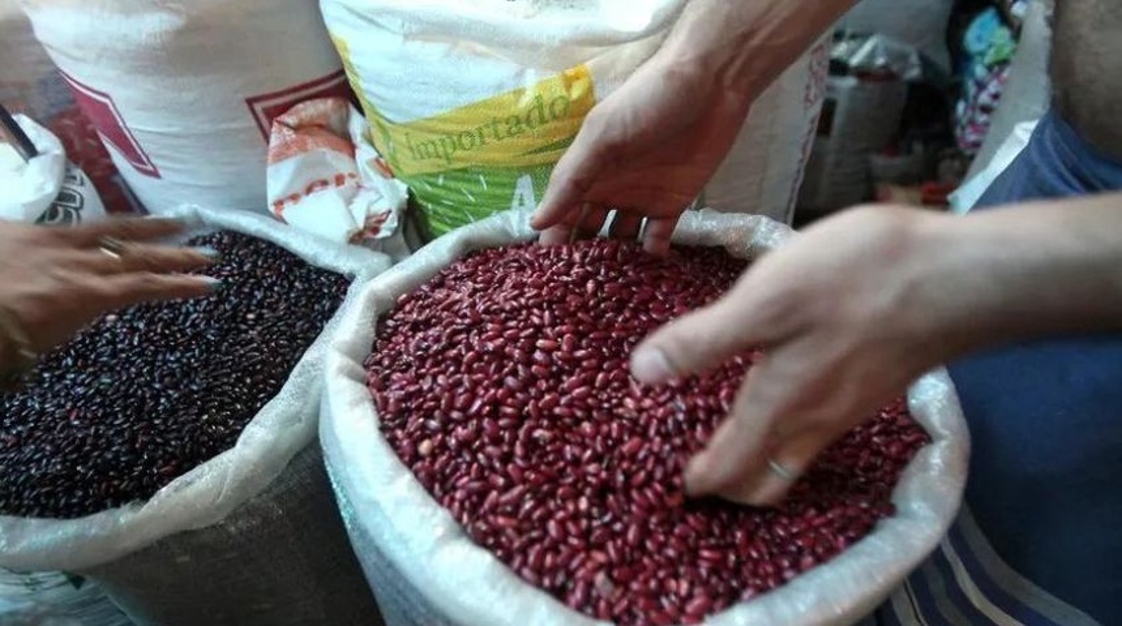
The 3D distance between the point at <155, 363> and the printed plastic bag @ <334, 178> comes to 302 millimeters.
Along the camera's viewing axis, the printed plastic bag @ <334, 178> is 1284 millimeters out.
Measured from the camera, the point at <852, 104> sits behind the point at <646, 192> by 663 millimeters.
